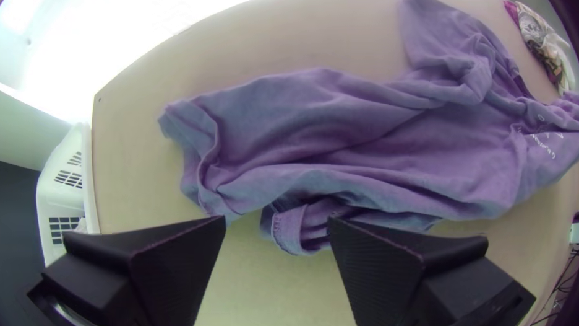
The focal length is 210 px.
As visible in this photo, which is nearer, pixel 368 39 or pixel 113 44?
pixel 368 39

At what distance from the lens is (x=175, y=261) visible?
0.06 meters

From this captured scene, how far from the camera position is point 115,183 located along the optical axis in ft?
0.70

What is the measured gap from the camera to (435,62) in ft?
0.57

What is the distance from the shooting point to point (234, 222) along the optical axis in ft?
0.62

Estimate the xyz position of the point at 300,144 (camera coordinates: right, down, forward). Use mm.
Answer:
(8, -14, 164)

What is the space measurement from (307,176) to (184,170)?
0.13 m

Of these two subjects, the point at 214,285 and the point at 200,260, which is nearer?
the point at 200,260

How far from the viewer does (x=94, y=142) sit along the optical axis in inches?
9.17

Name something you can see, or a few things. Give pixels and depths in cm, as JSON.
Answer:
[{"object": "t-shirt", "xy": [339, 132], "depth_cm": 16.8}]

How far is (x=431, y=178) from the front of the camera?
13.6 cm

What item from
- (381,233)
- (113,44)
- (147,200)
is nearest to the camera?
(381,233)

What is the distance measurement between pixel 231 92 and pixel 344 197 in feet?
0.40

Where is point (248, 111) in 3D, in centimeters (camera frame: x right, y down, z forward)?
(-3.3, -4.2, 16.8)

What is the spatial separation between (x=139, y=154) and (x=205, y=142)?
0.11 meters

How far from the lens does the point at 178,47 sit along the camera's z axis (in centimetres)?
24.2

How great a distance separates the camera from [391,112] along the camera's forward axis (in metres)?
0.17

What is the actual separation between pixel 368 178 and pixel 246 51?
19.6 cm
